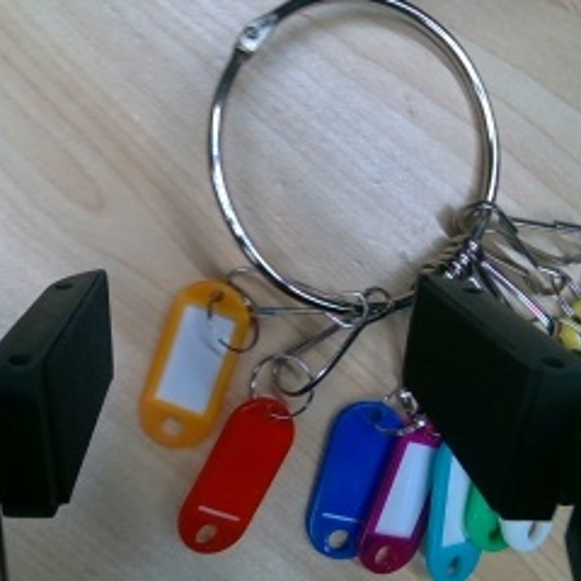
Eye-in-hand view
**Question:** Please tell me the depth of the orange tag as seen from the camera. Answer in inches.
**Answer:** ~6 in

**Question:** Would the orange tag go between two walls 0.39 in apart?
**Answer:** No

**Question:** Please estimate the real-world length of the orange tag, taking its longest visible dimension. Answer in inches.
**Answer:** ~2 in

